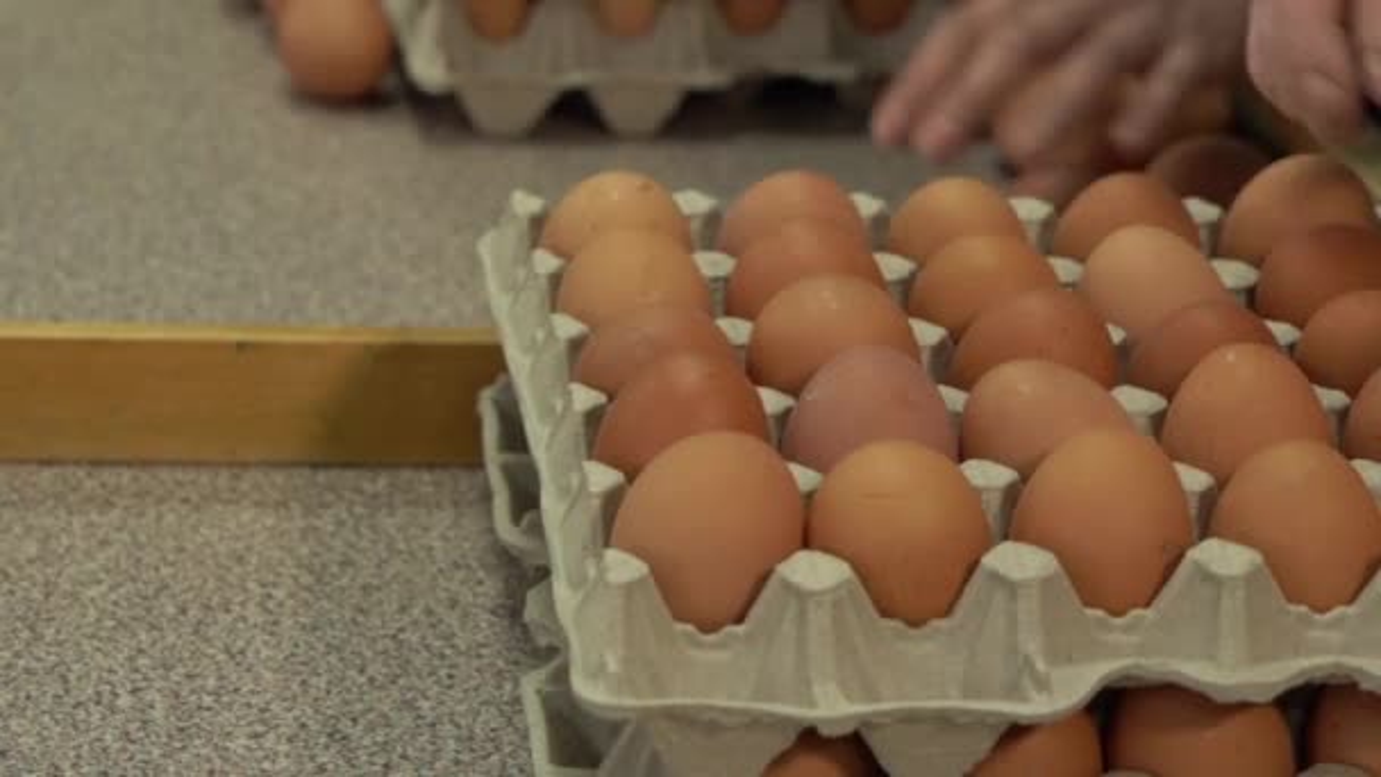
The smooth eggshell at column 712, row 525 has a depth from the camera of 0.851m.
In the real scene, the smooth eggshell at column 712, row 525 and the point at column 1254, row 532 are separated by 0.135m, point to point.
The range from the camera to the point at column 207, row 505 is 1.110m.
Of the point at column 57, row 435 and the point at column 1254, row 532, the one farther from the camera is the point at column 57, row 435.
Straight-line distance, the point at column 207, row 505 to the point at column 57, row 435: 0.057m.
